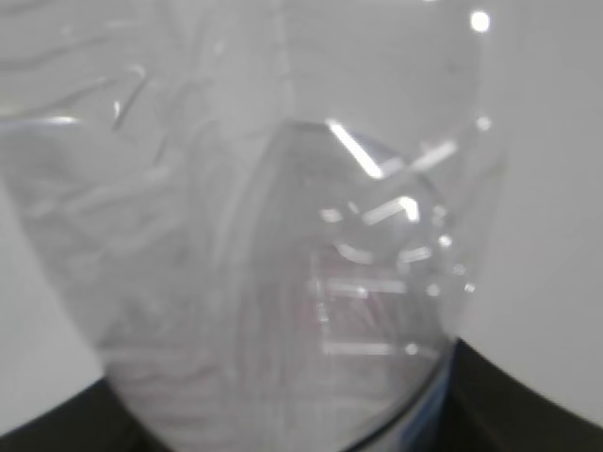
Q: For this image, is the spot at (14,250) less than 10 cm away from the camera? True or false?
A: false
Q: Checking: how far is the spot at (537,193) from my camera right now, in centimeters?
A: around 28.5 cm
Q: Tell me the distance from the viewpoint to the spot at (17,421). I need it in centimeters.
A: around 28.5 cm
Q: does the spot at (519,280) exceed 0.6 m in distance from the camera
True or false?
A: false
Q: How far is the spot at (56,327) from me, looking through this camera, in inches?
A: around 13.0 in
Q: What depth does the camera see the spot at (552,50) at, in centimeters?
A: around 31.3 cm
